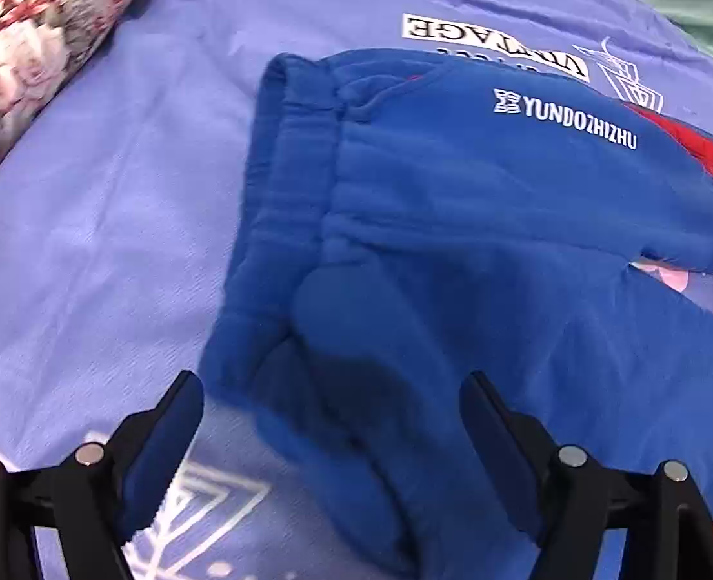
**Give the depth of the pants @ 459,247 relative to the camera.**
about 16.9 cm

**Tell me the distance between the purple bedcover @ 104,247 and the elastic waistband @ 291,170.**
about 11.5 cm

**Between the elastic waistband @ 291,170 and the spot at pixel 138,115, what's closest to the camera?**
the elastic waistband @ 291,170

**Say the depth of the purple bedcover @ 104,247.**
about 18.9 cm

